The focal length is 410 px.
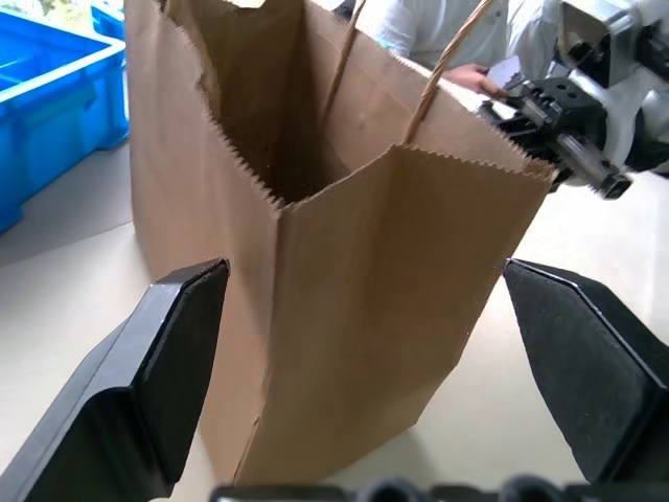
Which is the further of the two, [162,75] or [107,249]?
[107,249]

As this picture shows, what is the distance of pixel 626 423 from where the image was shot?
0.063 meters

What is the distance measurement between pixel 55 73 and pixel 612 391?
1.162 ft

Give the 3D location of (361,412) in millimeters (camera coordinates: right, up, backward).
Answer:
(11, -63, -161)

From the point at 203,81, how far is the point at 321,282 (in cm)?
6.4

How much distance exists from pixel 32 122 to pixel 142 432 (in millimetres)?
294

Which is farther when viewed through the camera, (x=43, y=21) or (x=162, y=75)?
(x=43, y=21)

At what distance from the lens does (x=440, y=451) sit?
0.211 metres

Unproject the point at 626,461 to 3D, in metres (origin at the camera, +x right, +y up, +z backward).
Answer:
(0.047, -0.033, -0.064)

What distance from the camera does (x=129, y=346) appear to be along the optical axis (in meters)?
0.063

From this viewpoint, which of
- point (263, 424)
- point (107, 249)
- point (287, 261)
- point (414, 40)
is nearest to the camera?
point (287, 261)

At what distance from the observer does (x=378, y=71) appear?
188 mm

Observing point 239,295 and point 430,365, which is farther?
point 430,365

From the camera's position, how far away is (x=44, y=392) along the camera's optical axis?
0.191 m

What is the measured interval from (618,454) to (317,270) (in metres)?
0.065

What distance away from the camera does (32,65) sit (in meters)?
0.342

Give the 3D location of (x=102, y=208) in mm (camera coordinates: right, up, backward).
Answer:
(-169, 33, -300)

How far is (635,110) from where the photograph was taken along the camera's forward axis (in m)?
0.217

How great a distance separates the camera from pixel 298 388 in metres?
0.119

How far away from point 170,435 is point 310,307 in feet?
0.142

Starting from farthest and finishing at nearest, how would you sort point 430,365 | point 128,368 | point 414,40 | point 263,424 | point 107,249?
point 414,40
point 107,249
point 430,365
point 263,424
point 128,368

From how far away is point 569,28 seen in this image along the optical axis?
21.2cm

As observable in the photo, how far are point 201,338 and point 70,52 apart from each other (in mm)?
372
